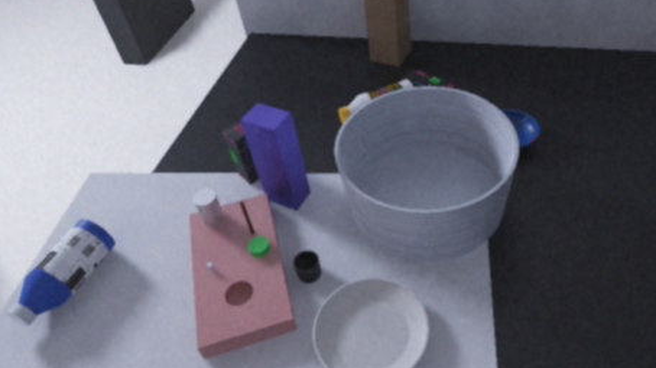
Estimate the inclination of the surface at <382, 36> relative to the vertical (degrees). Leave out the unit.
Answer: 0
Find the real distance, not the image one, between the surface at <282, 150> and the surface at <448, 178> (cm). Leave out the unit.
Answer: 24.8
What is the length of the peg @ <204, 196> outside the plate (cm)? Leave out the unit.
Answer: 4.4
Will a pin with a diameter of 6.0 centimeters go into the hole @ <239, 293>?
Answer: nope
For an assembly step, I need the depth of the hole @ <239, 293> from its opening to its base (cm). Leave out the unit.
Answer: 1.5
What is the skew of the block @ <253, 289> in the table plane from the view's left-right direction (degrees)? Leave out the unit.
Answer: 77
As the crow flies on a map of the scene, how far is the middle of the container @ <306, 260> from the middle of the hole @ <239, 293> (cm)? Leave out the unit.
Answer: 8.8
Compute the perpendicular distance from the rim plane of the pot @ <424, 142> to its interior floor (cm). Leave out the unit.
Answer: 10.6
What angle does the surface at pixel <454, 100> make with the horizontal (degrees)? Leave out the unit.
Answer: 84
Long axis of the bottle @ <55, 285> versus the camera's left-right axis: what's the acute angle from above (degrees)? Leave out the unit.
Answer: 65
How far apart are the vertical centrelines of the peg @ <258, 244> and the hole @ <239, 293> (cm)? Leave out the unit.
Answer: 6.5
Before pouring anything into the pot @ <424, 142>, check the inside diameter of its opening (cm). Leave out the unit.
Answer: 22.5
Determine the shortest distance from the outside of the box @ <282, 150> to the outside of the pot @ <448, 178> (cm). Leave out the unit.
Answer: 5.3
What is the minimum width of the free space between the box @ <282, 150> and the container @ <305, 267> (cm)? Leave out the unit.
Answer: 9.2
